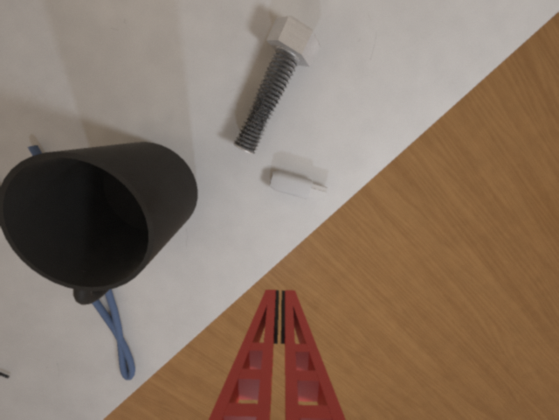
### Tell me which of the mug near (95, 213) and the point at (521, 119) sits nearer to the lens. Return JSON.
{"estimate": "mug near (95, 213)"}

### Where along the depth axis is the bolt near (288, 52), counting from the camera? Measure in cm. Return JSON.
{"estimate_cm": 17.7}

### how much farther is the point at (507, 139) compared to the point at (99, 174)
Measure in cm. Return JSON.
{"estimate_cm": 67.0}

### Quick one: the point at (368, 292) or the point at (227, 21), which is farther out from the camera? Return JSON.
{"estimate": "point at (368, 292)"}

